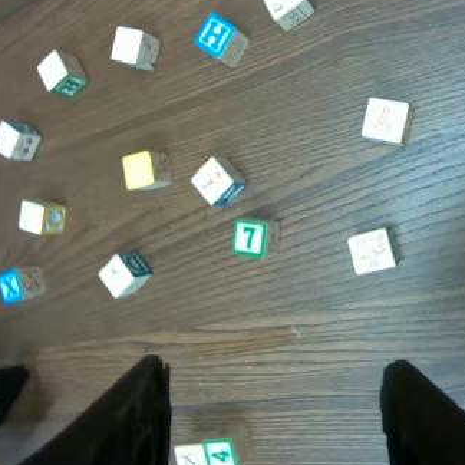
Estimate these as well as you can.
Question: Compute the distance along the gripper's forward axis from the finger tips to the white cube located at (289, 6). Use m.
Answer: 0.335 m

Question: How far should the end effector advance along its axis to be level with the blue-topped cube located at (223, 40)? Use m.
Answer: 0.343 m

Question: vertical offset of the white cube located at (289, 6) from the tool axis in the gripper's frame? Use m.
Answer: 0.067 m up

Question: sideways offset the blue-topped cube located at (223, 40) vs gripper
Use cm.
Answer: 5.7 cm to the left

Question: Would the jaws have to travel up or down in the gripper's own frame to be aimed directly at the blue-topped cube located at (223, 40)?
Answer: up

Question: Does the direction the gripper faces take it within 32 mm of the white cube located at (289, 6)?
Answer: no

